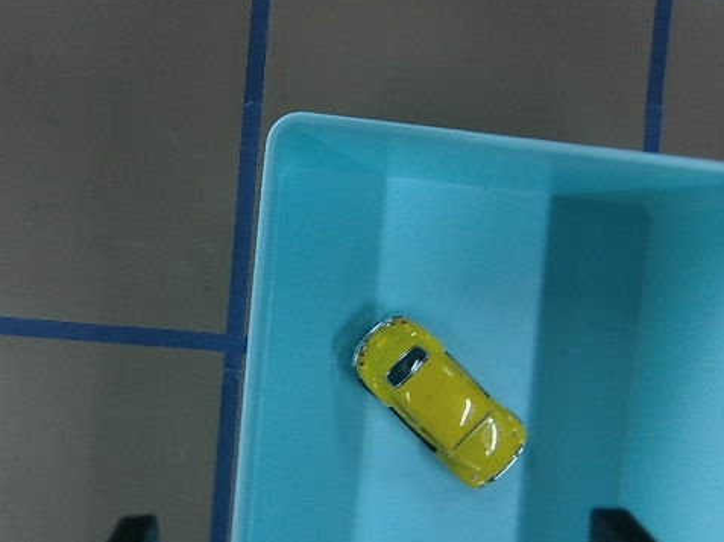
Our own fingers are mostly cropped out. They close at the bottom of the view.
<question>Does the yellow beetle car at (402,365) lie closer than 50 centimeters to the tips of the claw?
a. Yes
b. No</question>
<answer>a</answer>
